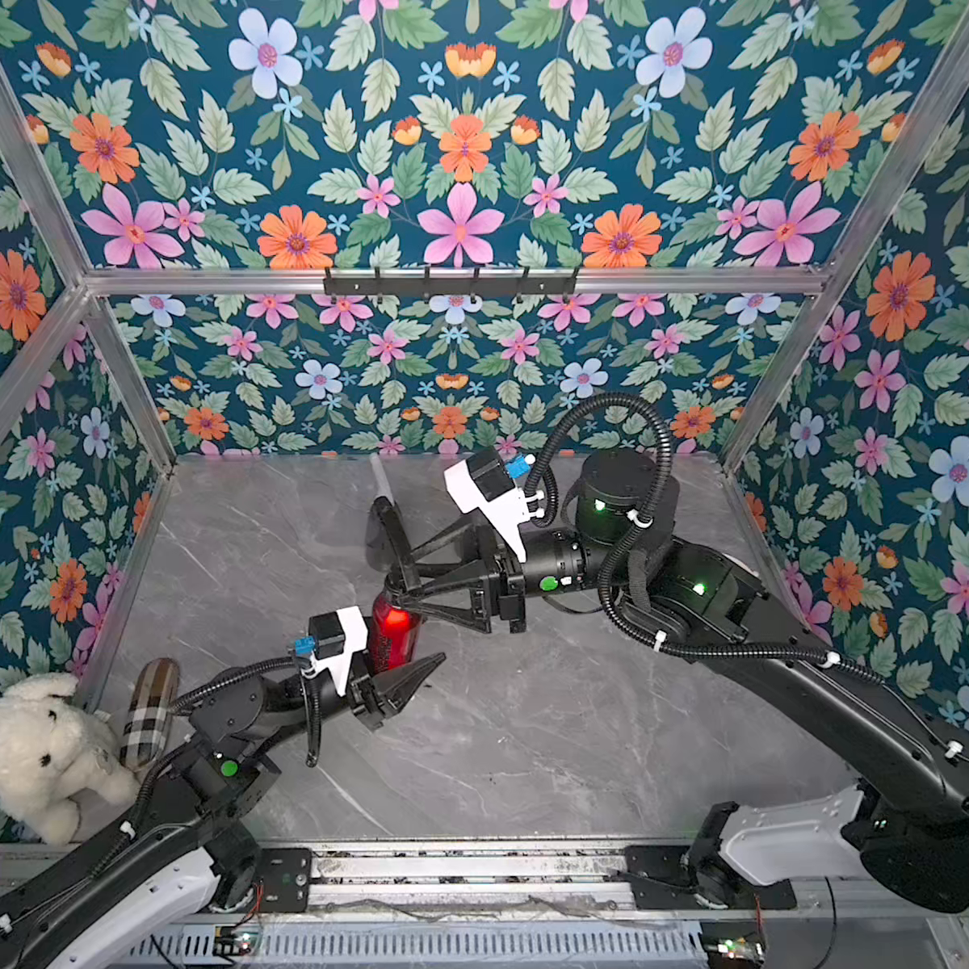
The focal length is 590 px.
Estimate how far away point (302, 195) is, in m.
0.856
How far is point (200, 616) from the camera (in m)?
1.004
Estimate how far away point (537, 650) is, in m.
0.966
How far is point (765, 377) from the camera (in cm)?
110.9
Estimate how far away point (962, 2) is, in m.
0.699
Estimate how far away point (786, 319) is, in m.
1.026
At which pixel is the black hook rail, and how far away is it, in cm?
(526, 287), 93.9 cm
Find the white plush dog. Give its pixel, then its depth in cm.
(37, 752), 67.8 cm
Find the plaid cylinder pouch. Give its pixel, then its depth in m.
(147, 724), 0.848 m
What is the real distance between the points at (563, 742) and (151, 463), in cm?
96.0
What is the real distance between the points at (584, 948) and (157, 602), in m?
0.804
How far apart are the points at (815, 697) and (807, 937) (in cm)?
51.7
